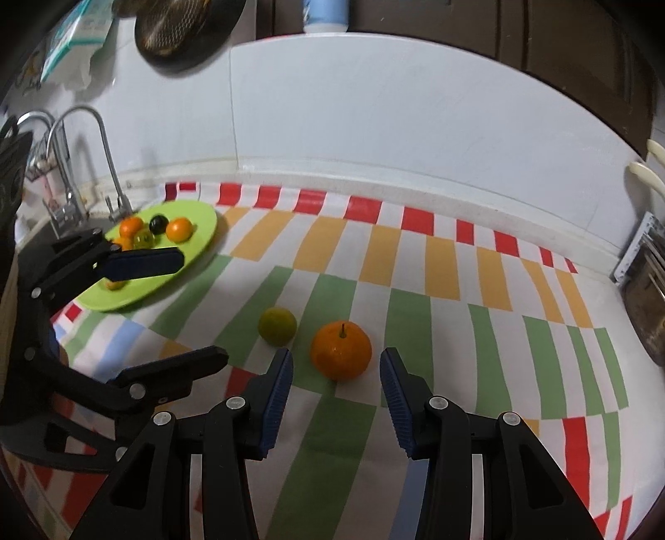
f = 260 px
If a person looks straight into the lens, is the small orange at pixel (x=340, y=351) on their right side relative to the dark round fruit at pixel (x=158, y=224)?
No
If you stood behind the camera looking the way it points, which hand would be on the side of the dark round fruit at pixel (x=158, y=224): left or right?
Left
